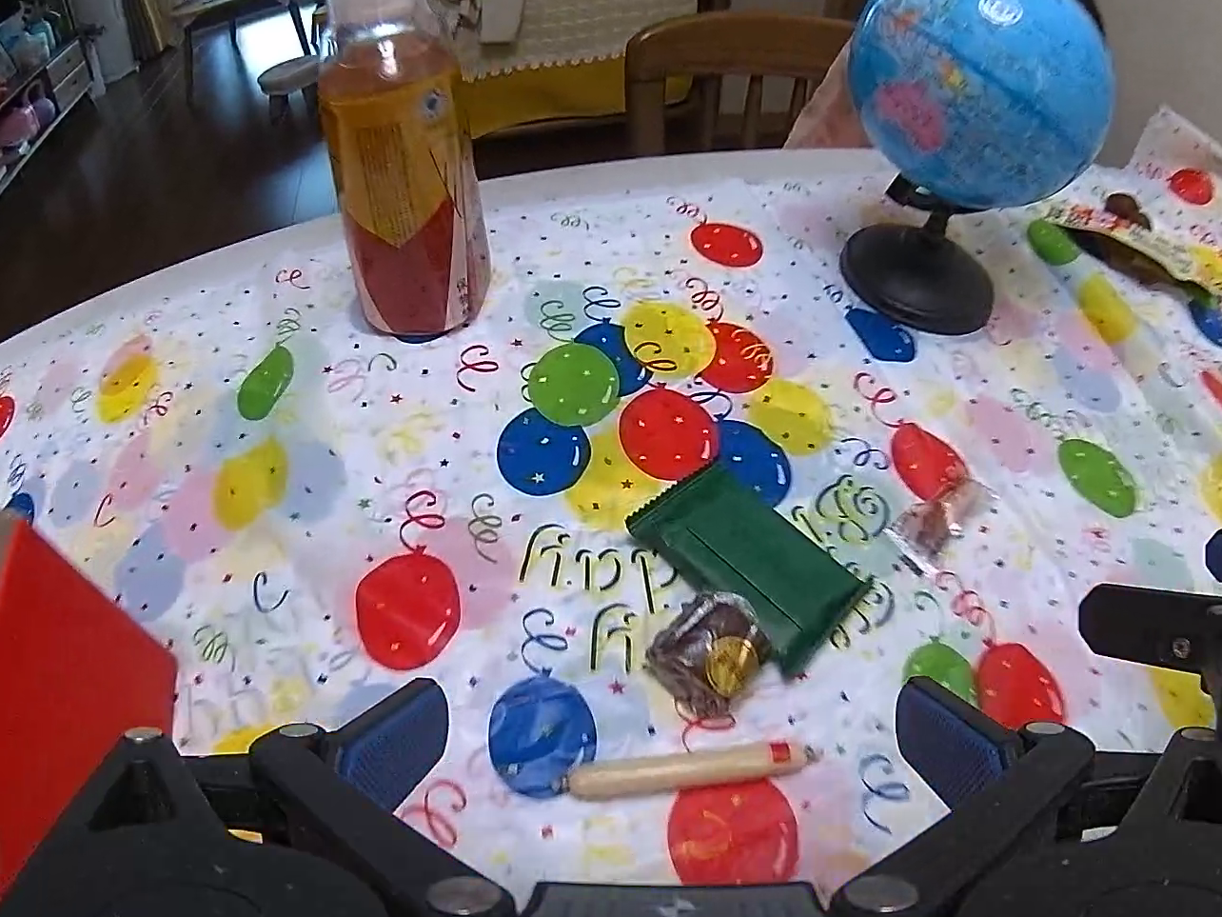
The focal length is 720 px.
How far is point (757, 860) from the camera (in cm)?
21.6
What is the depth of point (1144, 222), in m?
0.456
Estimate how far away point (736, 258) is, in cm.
39.1
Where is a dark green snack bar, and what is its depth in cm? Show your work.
Position in the image: (716, 530)
Endpoints: (662, 495), (831, 631)
Apparent span = sqrt((831 - 662)^2 + (631 - 495)^2) = 217 px
Real span: about 8.5 cm
Distance = focal length * real span / apparent span = 720 * 8.5 / 217 = 28.2 cm
